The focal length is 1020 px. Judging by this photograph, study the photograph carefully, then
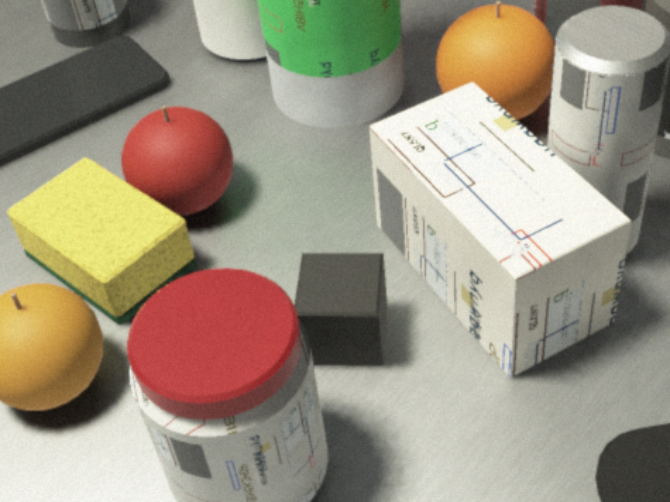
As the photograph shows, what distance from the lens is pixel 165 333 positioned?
0.41 meters

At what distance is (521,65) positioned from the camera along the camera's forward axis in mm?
588

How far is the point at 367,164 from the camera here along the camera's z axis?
62.1 cm

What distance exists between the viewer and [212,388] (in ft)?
1.27

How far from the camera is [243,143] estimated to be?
645 millimetres

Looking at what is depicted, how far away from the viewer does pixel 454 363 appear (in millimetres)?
512

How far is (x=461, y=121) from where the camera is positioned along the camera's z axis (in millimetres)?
525

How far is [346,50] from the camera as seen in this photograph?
23.83 inches

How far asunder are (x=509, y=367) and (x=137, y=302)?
0.20 meters

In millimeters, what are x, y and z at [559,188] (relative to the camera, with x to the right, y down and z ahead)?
(107, -30, 484)

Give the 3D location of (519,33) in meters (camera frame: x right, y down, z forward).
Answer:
(0.108, -0.128, 0.591)

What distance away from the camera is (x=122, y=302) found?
539mm

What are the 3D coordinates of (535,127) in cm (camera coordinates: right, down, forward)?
(12.5, -7.7, 63.1)

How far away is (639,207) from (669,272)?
0.04 m

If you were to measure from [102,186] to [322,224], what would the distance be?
126 mm

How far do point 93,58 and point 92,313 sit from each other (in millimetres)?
267
